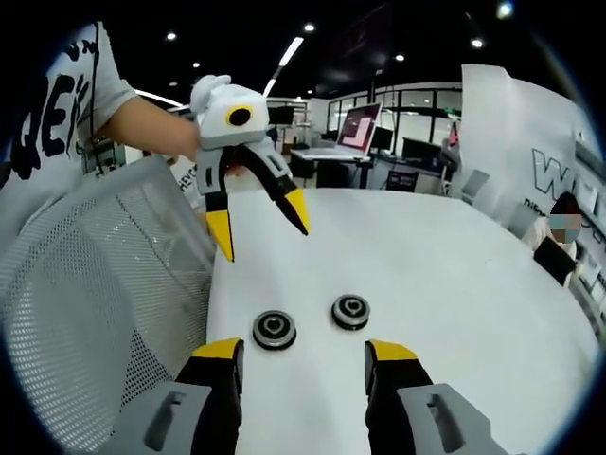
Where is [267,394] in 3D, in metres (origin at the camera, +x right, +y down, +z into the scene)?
(-0.032, 0.131, 0.137)

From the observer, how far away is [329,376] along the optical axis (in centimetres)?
15.4

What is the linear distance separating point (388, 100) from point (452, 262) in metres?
3.73

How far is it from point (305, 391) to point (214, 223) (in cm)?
17.7

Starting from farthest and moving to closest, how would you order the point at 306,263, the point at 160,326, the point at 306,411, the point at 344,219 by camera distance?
the point at 344,219, the point at 306,263, the point at 160,326, the point at 306,411

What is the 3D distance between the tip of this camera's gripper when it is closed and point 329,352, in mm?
71

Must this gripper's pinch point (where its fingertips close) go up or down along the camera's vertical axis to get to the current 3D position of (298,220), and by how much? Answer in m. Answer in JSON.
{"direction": "up", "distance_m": 0.085}

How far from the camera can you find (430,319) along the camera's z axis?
0.20 m

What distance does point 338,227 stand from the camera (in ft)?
1.28

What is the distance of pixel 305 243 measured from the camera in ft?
1.11

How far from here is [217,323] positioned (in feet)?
0.64

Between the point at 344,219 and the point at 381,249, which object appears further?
the point at 344,219

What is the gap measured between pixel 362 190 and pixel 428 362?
22.28 inches

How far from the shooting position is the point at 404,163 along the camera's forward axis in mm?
1519

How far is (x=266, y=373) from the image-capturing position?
0.509 ft

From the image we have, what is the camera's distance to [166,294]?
0.604 feet

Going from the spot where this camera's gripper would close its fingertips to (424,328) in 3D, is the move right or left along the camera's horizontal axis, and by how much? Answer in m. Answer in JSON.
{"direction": "right", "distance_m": 0.139}

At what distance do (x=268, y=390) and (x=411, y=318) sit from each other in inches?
7.10

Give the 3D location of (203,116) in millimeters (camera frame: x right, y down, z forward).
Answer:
(-102, -128, 154)

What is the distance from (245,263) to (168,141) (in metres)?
0.21

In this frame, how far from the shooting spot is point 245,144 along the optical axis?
0.20 meters

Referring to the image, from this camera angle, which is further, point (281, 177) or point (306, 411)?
point (281, 177)

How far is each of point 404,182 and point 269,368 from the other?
1811 millimetres

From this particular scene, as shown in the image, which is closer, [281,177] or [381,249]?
[281,177]

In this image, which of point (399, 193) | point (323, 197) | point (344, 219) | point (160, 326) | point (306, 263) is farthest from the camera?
point (399, 193)

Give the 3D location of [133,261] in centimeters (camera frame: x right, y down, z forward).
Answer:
(-18.2, 1.8, 15.5)

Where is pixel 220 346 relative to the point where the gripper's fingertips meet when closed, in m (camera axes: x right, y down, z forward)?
(-0.049, -0.007, -0.035)
